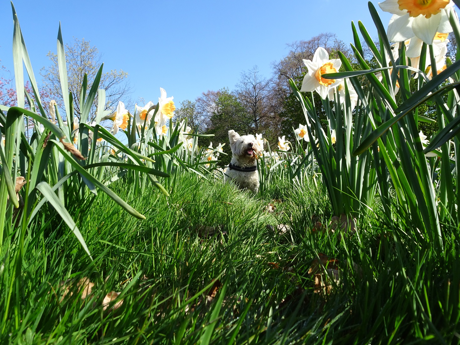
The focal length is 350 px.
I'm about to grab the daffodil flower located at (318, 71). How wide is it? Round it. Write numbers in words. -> Four inches.
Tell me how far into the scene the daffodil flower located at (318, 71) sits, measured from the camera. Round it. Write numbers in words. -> Thirty-two inches.
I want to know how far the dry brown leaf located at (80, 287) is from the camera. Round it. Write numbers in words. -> Twenty inches.
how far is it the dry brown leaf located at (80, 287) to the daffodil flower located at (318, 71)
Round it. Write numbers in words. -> Twenty-six inches.
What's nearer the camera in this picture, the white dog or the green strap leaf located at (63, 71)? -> The green strap leaf.
